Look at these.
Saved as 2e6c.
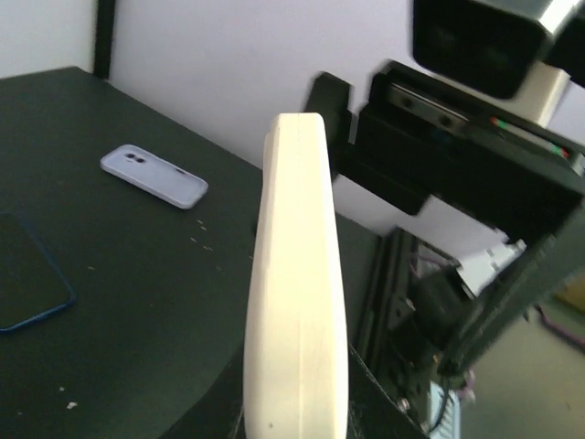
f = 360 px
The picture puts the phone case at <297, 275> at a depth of 2.5 inches.
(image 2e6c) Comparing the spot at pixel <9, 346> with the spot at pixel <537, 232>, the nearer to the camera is the spot at pixel <537, 232>.
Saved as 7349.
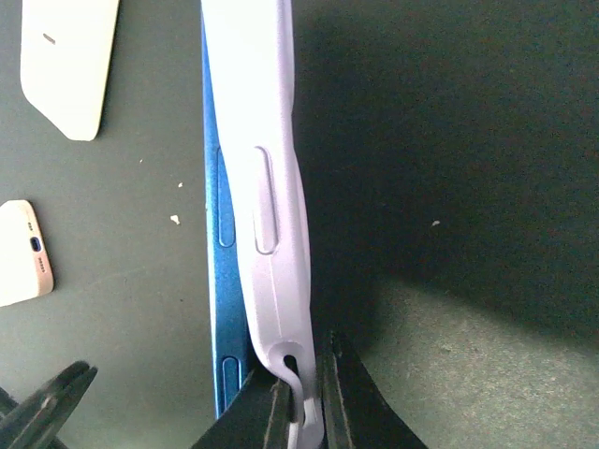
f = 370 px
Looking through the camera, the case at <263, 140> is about 2.3 inches away.
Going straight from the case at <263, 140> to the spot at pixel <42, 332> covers 13.5 inches.
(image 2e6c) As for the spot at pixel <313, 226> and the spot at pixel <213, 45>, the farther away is the spot at pixel <213, 45>.
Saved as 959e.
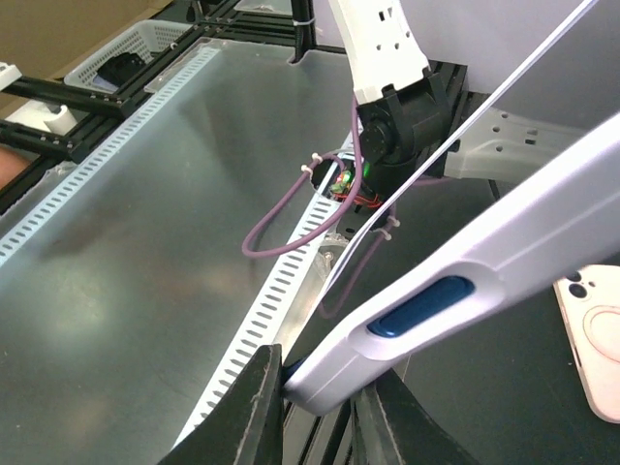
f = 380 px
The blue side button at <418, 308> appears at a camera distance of 2.4 inches.
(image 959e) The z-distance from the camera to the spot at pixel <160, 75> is 28.8 inches.
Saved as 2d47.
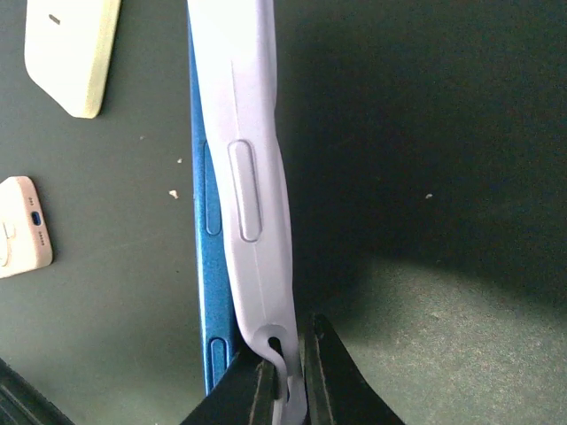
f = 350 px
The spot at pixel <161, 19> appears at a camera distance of 6.3 inches.
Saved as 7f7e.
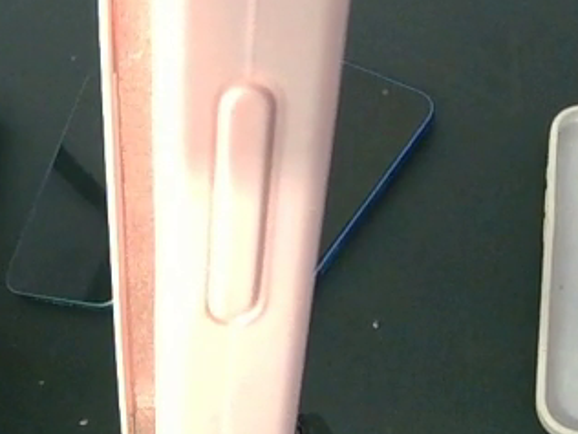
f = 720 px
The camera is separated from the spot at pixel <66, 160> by 15.4 inches.
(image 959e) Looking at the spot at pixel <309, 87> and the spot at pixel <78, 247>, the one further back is the spot at pixel <309, 87>.
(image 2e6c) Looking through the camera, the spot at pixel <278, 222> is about 2.8 inches away.
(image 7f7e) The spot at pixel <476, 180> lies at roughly 13.4 inches from the camera.
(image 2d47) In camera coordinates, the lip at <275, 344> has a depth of 2.7 inches.
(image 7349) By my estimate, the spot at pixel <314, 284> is 5.4 inches from the camera.
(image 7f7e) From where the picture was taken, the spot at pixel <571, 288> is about 11.9 inches away.
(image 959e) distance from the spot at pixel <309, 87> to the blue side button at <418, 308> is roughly 25.5 inches
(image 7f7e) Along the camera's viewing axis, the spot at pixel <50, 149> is 16.0 inches out.
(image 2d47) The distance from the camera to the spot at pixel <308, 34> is 4.8 inches.
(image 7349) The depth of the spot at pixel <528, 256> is 3.8 inches.
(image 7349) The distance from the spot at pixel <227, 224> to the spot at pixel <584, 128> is 3.3 inches.
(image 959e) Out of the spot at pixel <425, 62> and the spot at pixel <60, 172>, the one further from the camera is the spot at pixel <60, 172>.
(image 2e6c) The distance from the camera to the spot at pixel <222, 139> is 30.8 inches.
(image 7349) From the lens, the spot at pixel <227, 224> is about 2.8 inches away.
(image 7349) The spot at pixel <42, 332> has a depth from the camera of 12.1 inches.
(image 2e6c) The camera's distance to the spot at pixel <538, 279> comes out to 4.9 inches.
